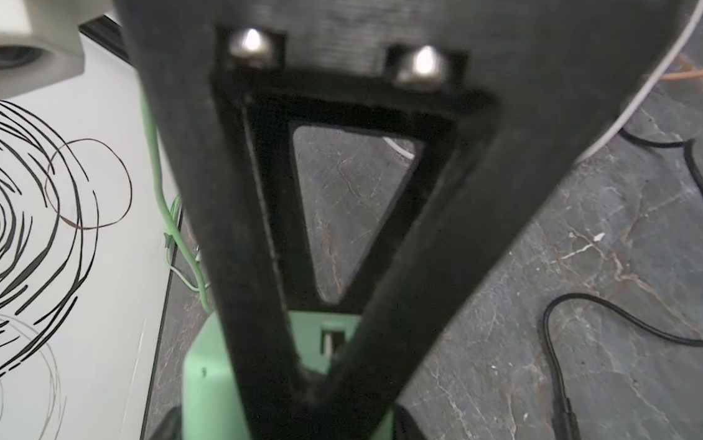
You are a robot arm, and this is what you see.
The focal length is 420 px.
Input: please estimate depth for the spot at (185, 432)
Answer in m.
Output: 0.08 metres, roughly.
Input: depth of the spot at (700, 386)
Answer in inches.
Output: Roughly 9 inches from the viewpoint.
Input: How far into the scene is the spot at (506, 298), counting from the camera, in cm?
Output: The depth is 29 centimetres.
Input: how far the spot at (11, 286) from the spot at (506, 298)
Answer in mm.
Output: Estimated: 500 millimetres.
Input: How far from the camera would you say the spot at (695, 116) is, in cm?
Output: Close to 26 centimetres.
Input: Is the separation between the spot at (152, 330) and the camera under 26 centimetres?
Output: no
